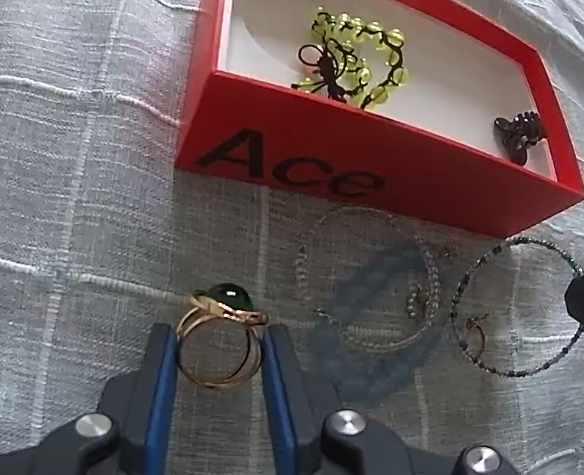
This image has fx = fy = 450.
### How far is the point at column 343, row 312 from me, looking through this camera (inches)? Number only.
6.8

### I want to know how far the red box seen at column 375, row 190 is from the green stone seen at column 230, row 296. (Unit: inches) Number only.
3.1

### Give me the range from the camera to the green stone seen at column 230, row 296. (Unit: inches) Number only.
5.2

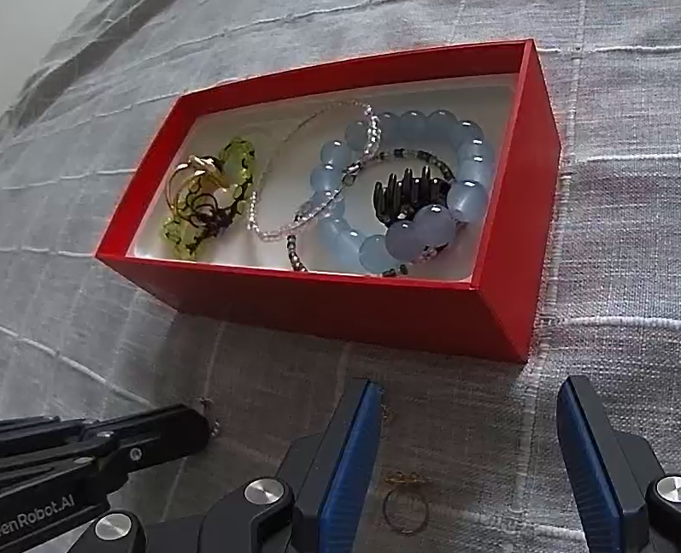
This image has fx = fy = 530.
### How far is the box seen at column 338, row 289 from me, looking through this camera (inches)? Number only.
5.8

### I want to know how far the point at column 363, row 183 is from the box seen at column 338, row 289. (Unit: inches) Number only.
1.8

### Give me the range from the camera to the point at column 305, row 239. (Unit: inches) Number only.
7.0

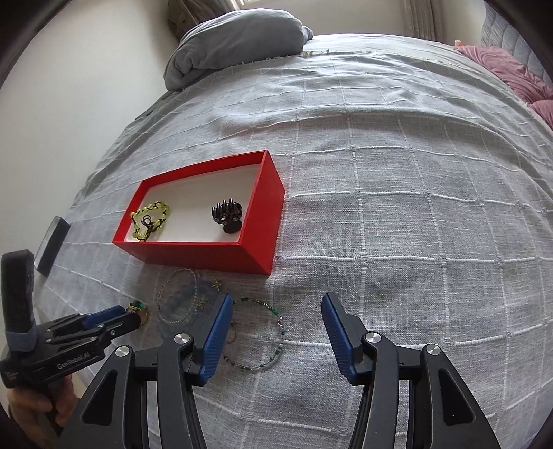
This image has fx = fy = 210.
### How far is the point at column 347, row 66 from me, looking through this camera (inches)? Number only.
15.1

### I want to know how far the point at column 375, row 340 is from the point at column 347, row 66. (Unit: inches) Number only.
23.5

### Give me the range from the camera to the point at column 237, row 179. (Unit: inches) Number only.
7.3

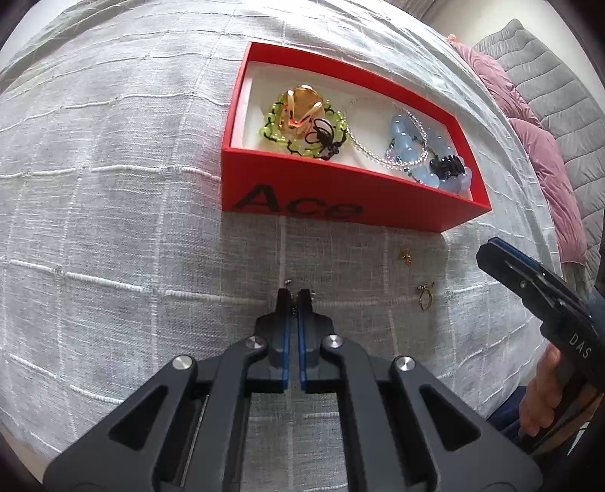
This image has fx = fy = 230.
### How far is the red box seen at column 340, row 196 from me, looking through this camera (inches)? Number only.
4.4

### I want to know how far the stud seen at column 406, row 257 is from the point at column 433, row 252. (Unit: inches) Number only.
1.3

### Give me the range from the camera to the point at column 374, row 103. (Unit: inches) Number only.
5.3

